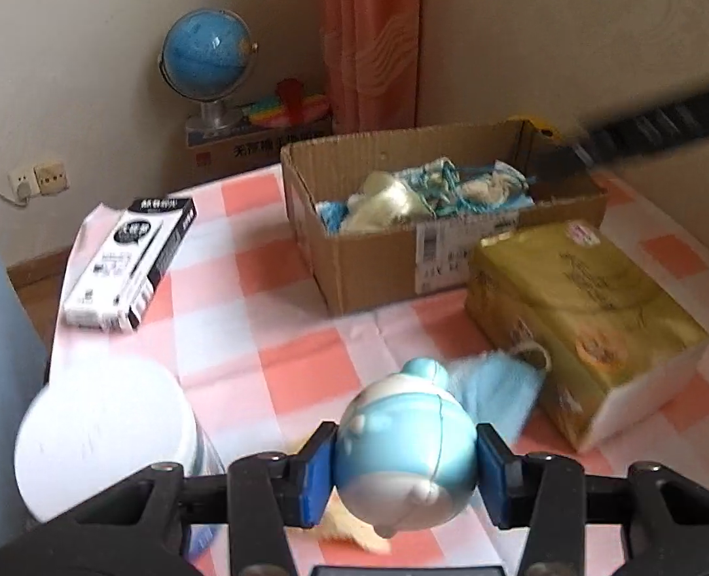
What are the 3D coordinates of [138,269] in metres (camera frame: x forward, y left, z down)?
(0.361, 0.172, -0.017)

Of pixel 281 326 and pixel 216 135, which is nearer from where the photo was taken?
pixel 281 326

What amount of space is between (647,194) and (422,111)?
566mm

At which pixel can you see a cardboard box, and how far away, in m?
(374, 265), 0.309 m

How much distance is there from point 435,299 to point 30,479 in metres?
0.280

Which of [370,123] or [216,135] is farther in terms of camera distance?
[216,135]

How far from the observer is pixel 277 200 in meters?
0.451

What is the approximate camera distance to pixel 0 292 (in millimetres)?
676

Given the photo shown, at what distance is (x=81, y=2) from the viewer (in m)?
0.873

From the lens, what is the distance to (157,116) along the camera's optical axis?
3.725 ft

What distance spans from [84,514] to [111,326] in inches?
11.57

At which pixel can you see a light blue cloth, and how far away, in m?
[497,393], 0.244 m

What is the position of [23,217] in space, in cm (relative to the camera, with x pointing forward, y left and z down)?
(113.7, 93.8, -21.0)

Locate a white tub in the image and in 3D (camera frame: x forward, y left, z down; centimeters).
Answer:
[106,435], at (19.4, 11.4, 6.4)

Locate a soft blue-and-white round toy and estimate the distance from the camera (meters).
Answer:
(404, 460), 0.117 meters

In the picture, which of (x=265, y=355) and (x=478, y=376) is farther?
(x=265, y=355)

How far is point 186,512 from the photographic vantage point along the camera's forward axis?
88mm

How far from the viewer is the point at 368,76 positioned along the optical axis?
2.761ft

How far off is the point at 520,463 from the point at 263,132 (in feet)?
3.361

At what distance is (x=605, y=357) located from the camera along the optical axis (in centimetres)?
22.1

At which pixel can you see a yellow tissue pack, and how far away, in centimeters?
(582,324), 23.8 centimeters

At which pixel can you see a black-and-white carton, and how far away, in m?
(131, 265), 0.364 m

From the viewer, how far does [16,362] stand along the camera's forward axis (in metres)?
0.691
